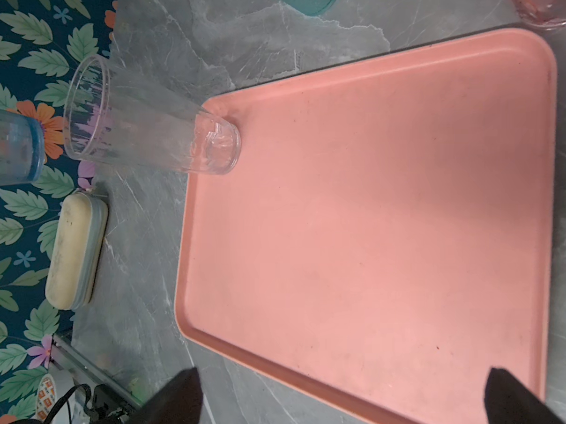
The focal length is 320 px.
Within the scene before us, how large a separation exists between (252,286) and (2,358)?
596mm

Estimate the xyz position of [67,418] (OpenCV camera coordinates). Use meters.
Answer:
(-0.347, 0.317, 0.590)

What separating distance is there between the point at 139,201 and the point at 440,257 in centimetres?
45.8

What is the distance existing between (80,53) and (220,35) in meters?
0.410

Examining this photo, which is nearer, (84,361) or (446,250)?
(446,250)

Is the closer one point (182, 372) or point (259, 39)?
point (182, 372)

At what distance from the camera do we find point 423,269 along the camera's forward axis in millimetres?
224

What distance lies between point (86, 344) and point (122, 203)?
243 mm

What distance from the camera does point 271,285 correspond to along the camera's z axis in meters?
0.327

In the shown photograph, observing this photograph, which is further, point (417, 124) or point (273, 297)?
point (273, 297)

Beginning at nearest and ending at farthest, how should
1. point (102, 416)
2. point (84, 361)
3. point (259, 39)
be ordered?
point (259, 39), point (102, 416), point (84, 361)

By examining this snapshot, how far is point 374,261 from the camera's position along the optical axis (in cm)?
25.1

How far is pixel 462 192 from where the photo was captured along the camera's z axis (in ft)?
0.686

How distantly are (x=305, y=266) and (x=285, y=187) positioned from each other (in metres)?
0.078

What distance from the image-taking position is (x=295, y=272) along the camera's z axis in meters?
0.306

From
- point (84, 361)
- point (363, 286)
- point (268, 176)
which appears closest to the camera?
point (363, 286)

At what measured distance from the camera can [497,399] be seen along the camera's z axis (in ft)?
0.261

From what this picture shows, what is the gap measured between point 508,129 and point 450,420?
0.191 meters

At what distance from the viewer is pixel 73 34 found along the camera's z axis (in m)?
0.673

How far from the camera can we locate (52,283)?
0.589 meters

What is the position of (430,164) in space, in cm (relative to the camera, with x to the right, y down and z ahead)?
(11.4, -3.4, 22.6)

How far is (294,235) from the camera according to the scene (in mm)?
311

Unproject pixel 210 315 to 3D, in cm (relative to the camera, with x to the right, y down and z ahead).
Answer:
(-8.0, 11.3, 38.9)
